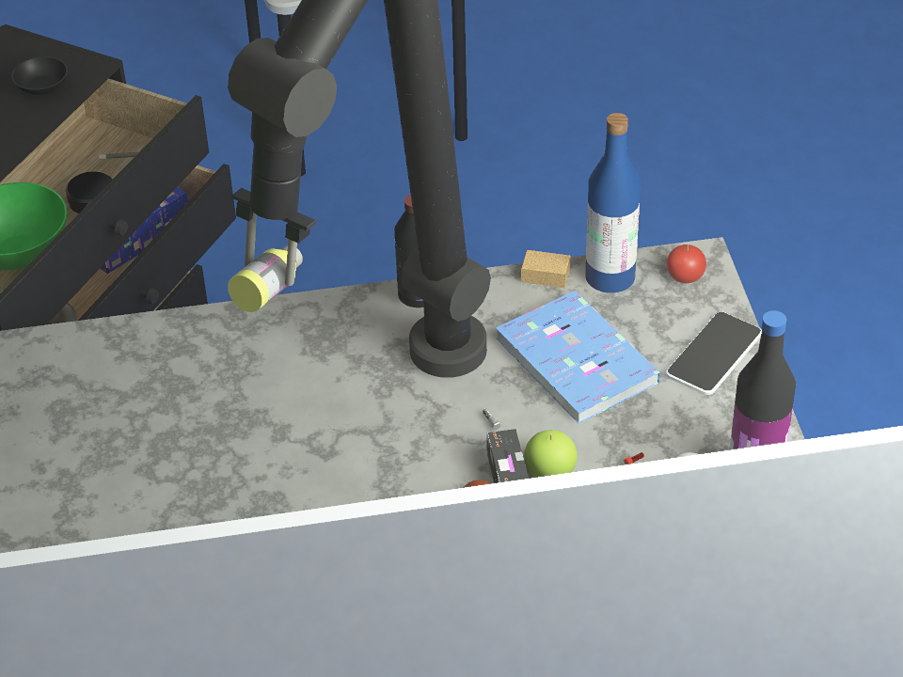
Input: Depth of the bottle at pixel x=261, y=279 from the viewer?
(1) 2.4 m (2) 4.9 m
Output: 1
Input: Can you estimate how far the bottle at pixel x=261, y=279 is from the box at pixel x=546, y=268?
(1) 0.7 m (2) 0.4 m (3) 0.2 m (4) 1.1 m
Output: 1
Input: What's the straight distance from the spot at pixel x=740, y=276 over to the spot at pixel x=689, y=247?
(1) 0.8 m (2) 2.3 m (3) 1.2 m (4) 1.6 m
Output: 3
